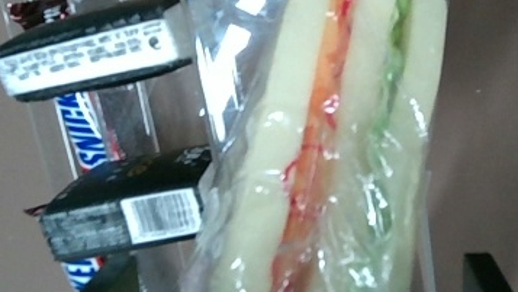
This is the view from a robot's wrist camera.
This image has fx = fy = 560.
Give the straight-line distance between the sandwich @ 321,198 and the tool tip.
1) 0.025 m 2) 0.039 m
1
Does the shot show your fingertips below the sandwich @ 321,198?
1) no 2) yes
2
